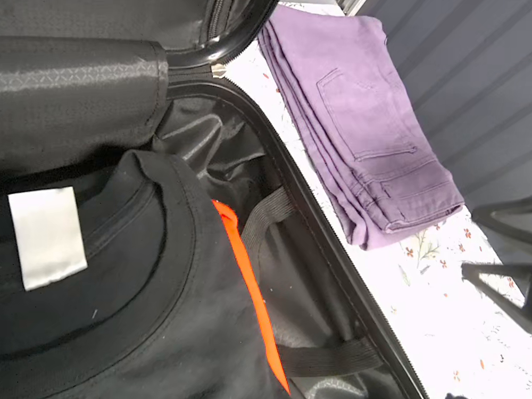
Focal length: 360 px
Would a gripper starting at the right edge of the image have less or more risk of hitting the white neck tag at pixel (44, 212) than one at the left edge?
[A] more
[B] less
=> B
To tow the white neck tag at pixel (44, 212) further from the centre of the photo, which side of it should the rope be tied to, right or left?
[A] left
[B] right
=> A
